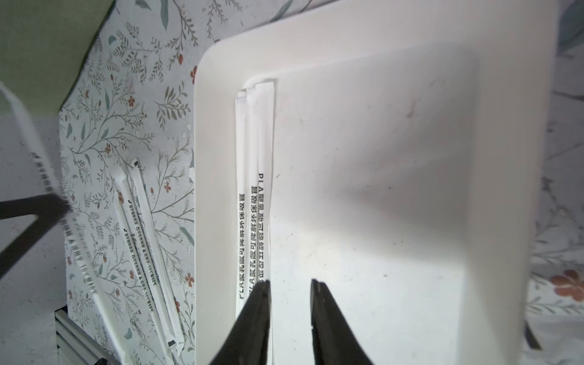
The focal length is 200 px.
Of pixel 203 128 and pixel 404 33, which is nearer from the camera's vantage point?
pixel 404 33

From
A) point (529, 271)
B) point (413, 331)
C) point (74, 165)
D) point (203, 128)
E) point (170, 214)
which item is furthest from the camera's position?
point (74, 165)

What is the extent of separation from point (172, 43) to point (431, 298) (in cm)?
32.6

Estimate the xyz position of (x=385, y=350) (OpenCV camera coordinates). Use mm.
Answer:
(66, 108, 138)

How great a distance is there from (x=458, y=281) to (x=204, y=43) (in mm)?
279

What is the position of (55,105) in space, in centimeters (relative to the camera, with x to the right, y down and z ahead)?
(-42.7, -12.7, 37.3)

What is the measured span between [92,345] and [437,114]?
61.1cm

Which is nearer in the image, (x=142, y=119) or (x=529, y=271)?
(x=529, y=271)

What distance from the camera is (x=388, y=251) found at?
136 mm

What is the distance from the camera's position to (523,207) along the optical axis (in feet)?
0.349

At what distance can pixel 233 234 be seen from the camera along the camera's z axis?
19.0 centimetres

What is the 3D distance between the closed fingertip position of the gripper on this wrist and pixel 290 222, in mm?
75

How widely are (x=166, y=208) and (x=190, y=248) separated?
59 mm

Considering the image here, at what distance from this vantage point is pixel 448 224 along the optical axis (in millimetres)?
122

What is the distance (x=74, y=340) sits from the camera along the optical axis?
1.363ft

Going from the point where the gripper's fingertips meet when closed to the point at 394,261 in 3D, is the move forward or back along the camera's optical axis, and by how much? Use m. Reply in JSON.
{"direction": "forward", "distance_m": 0.039}

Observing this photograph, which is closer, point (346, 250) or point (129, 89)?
point (346, 250)

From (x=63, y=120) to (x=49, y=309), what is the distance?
1.300ft

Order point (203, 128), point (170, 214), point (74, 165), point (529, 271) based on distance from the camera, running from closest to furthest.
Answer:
point (529, 271), point (203, 128), point (170, 214), point (74, 165)

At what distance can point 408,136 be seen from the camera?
12.8 centimetres

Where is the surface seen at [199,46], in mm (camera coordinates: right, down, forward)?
(-93, -130, 214)

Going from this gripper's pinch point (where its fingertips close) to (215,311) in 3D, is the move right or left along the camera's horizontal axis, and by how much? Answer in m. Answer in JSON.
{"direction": "left", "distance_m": 0.065}

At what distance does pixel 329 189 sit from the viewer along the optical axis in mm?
152

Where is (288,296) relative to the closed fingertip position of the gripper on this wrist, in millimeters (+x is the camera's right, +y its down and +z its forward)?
(0, 41, 76)

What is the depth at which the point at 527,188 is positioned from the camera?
10.5 centimetres

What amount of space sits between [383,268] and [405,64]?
0.123 metres

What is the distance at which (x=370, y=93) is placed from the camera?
13.7 cm
